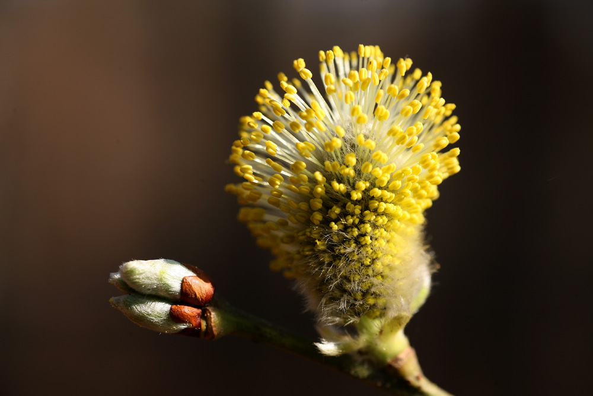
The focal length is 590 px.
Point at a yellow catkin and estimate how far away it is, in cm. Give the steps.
Location: (348, 180)
Opposite edges: (343, 325), (348, 54)
Apparent span = √((348 − 343)² + (325 − 54)²) = 271 px
Real span ≈ 2.7 cm
Depth = focal length × real span ÷ apparent span = 590 × 2.7 ÷ 271 = 5.9 cm
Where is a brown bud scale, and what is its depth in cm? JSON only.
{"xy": [197, 288], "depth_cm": 5.5}
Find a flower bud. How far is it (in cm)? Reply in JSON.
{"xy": [165, 280], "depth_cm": 5.4}
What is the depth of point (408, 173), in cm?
5.7
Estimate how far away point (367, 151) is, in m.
0.058
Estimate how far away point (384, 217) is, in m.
0.057
